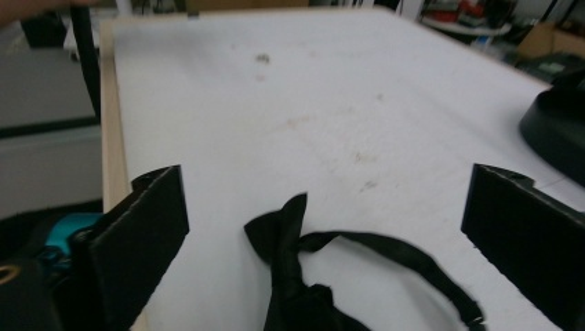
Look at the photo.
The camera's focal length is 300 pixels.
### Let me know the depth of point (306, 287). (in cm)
14.9 cm

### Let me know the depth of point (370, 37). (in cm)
47.9 cm

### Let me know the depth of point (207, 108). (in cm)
28.6 cm

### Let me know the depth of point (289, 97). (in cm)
31.4 cm

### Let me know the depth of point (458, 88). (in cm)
36.7 cm

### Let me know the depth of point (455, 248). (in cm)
19.1 cm

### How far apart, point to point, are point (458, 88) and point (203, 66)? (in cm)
31.0 cm

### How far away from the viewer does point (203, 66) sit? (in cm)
34.9 cm

